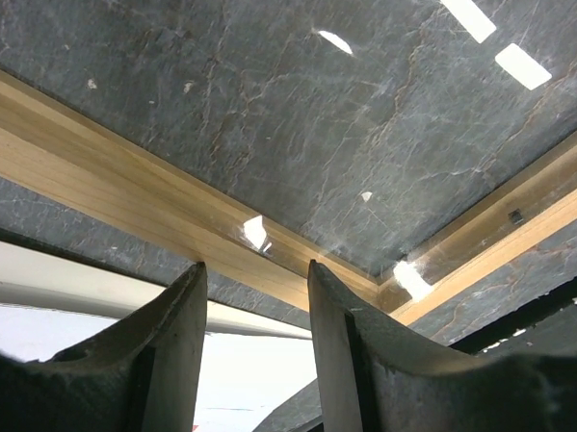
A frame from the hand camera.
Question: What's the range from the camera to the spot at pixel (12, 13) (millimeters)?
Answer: I'd estimate 97 mm.

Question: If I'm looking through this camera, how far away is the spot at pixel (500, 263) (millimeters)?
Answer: It's about 168 mm away.

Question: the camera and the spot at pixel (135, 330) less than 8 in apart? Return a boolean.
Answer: true

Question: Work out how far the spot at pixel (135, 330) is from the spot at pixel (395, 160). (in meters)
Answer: Looks like 0.101 m.

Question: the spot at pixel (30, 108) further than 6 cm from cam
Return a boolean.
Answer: true

